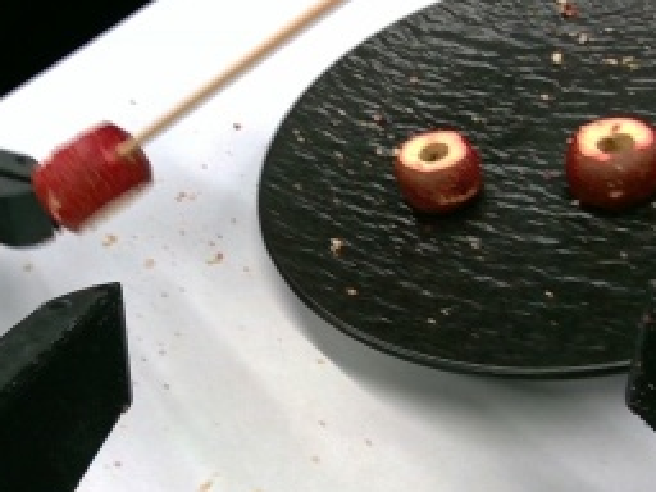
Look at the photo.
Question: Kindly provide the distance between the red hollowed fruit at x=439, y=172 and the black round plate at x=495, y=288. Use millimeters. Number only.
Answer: 45

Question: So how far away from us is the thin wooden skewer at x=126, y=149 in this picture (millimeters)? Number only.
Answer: 147

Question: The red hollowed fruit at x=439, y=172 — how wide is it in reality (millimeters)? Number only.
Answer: 29

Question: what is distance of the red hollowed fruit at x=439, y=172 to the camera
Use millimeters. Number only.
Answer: 189

